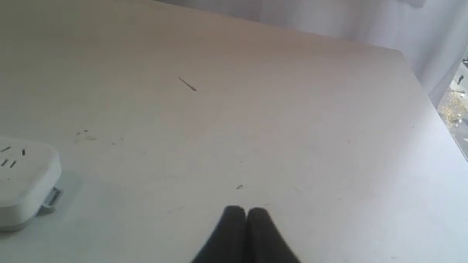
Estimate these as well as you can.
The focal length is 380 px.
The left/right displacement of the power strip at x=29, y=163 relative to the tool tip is 15cm left.
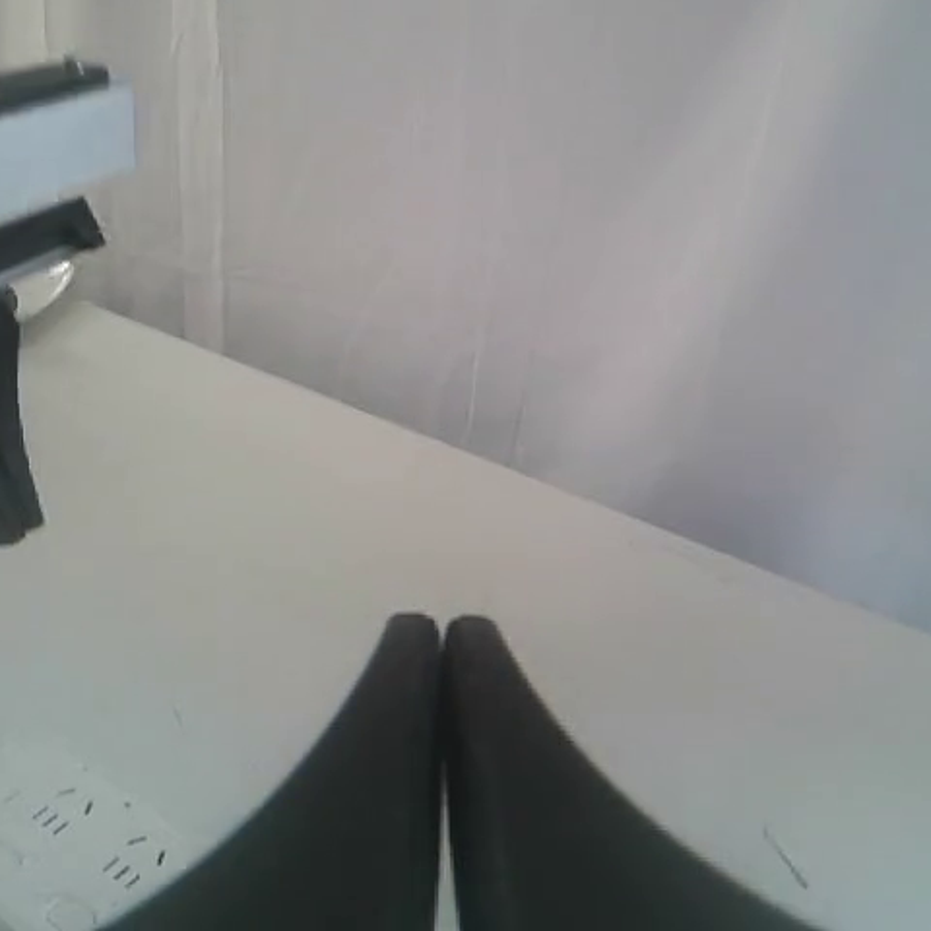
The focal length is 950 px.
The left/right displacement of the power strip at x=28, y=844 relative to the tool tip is 16cm left.
